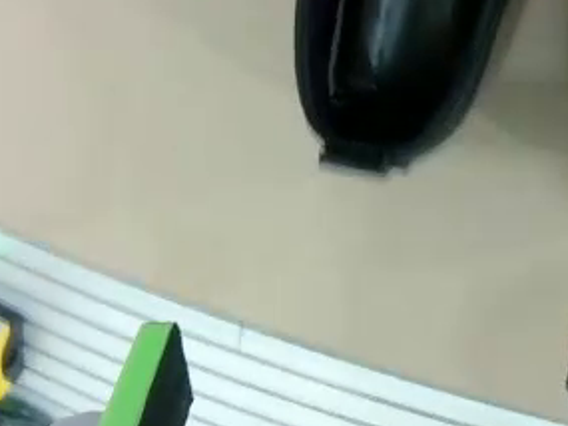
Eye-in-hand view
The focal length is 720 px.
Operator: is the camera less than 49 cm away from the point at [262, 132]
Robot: Yes.
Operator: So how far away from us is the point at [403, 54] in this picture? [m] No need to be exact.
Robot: 0.24 m.
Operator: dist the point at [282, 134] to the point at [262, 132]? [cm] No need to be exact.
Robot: 1 cm.
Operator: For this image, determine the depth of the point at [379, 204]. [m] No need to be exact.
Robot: 0.34 m.
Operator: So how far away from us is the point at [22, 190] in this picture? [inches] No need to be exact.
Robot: 16 in.
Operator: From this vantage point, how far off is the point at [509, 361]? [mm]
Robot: 358 mm.
